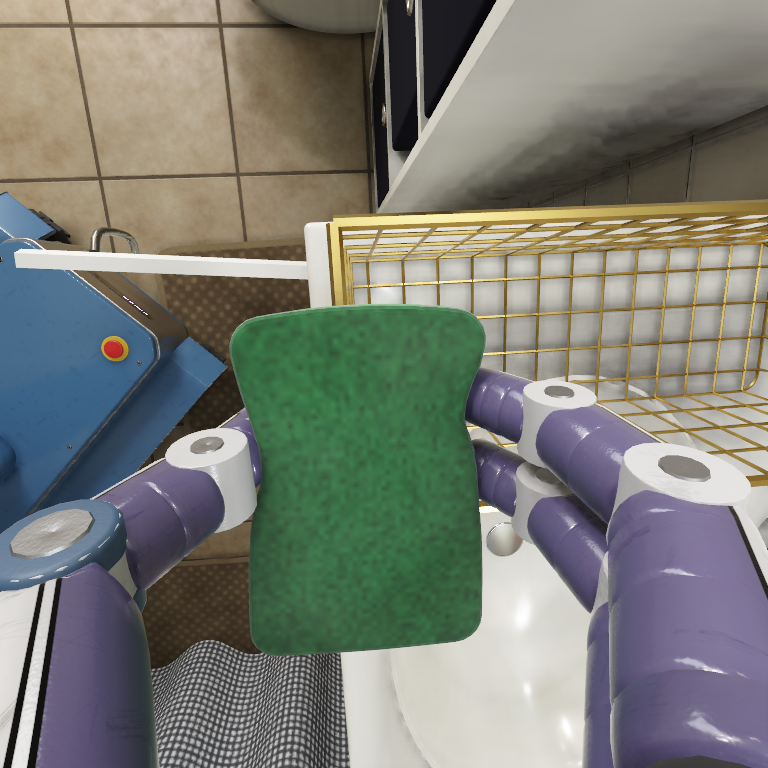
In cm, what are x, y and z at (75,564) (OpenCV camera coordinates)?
(-4.9, 2.9, 6.9)

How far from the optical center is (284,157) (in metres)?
1.012

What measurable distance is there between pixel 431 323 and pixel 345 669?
13.07 inches

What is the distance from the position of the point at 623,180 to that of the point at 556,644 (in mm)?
585

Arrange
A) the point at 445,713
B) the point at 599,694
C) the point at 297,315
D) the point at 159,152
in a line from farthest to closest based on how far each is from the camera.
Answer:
the point at 159,152 → the point at 445,713 → the point at 297,315 → the point at 599,694

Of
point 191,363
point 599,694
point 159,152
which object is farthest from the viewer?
point 159,152

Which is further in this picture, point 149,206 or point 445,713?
point 149,206

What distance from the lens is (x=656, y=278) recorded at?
0.945 feet

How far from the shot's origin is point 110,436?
923 mm

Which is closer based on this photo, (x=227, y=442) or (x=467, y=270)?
(x=227, y=442)

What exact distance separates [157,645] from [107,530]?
1529 millimetres

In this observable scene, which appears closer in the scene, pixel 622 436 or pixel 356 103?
pixel 622 436

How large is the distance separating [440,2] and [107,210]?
0.931 m

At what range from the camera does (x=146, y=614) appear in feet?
4.079

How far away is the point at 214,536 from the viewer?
1218mm

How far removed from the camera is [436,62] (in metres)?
0.401

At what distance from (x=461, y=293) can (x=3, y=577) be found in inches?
9.93

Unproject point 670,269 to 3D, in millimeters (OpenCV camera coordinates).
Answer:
(188, -75, 288)

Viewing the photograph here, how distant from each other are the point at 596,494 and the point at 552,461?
13mm

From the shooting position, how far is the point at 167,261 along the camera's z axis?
415mm

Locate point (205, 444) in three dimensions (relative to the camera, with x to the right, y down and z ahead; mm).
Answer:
(-42, 14, 104)

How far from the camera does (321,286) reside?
26.8cm

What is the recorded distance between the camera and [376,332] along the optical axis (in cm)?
10.6
